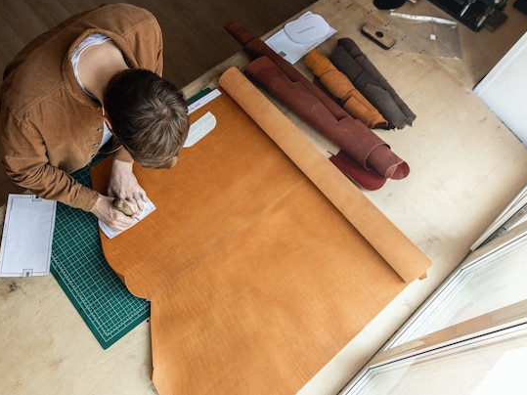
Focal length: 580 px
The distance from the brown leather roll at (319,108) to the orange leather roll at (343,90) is 0.4 ft.
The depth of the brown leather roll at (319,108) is 6.6 ft.
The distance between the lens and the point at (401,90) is 7.1 ft.
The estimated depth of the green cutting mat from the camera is 5.6 ft.
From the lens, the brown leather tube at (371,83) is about 7.0 ft away.
